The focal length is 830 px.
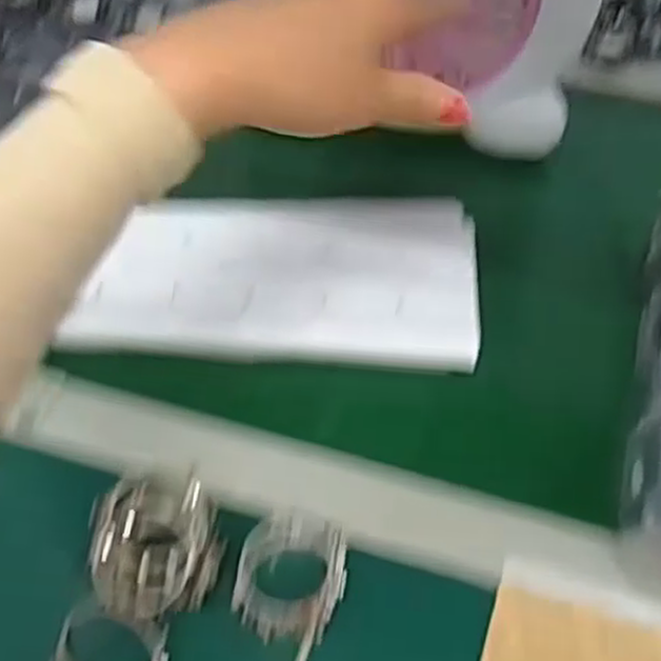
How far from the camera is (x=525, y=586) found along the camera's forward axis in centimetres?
40.4

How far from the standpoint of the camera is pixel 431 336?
499mm

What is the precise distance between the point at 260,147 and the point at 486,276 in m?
0.221

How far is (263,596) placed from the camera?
0.404 metres

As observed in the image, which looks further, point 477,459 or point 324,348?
point 477,459

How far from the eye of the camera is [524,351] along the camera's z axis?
0.708m

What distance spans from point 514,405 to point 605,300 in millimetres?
117

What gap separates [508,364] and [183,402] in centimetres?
31.1

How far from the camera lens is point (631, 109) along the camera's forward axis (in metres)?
0.667

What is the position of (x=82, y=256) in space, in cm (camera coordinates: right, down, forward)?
(-7.7, -2.3, 25.9)

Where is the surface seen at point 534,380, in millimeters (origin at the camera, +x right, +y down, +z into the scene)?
(173, 42, 705)

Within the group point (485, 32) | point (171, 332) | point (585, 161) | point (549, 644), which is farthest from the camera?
point (585, 161)

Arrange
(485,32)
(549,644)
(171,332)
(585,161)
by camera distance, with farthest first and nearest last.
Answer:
(585,161)
(485,32)
(171,332)
(549,644)

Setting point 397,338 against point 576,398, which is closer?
point 397,338

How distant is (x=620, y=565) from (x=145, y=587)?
0.225 metres

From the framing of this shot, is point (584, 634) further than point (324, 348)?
No

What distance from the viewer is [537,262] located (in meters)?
0.705

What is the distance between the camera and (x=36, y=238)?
23.9cm

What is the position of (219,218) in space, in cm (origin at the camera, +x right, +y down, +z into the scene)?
(-7.4, -7.5, 55.6)

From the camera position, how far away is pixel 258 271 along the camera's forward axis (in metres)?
0.526

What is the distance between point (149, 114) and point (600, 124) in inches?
20.47

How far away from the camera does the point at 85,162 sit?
243 millimetres

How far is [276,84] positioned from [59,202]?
3.63 inches
